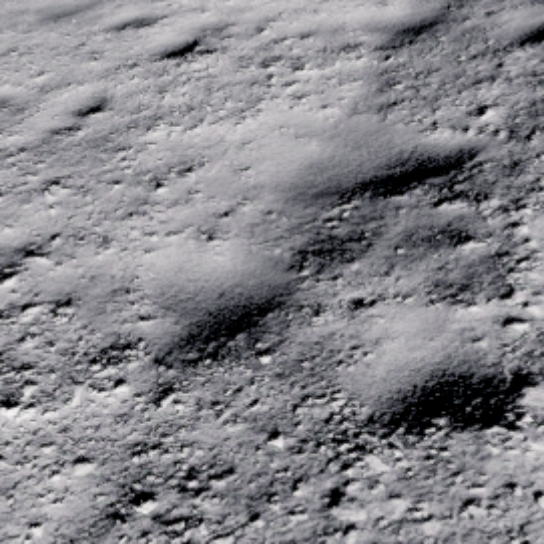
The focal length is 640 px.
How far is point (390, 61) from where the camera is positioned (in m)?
5.94

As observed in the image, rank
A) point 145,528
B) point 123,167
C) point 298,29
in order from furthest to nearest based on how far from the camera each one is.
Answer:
point 298,29 → point 123,167 → point 145,528

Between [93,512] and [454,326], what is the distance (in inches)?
76.0

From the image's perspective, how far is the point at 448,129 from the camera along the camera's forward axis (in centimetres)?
487

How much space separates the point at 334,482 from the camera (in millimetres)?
2663

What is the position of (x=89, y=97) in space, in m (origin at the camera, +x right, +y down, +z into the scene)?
(-1.72, -1.63, 5.79)

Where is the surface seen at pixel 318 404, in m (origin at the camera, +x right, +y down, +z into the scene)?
(0.19, 0.60, 2.99)

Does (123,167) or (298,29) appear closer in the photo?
(123,167)

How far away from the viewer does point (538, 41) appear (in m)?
5.75

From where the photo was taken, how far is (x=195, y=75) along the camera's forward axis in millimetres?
6003

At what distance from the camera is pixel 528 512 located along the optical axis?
254cm

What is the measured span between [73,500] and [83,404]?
52 cm

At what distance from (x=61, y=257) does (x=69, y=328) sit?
0.68m

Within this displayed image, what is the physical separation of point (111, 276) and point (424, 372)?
6.06 ft

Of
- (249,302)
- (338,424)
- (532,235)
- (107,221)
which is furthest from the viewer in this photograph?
(107,221)

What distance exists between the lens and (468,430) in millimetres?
2845

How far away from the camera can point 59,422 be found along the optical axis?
2.94 m

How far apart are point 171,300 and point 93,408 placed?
33.4 inches

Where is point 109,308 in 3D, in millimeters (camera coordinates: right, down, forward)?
(-942, 208, 3576)

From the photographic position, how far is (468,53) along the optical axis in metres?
5.80

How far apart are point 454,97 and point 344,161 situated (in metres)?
1.13

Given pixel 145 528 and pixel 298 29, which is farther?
pixel 298 29

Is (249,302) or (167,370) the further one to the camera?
(249,302)
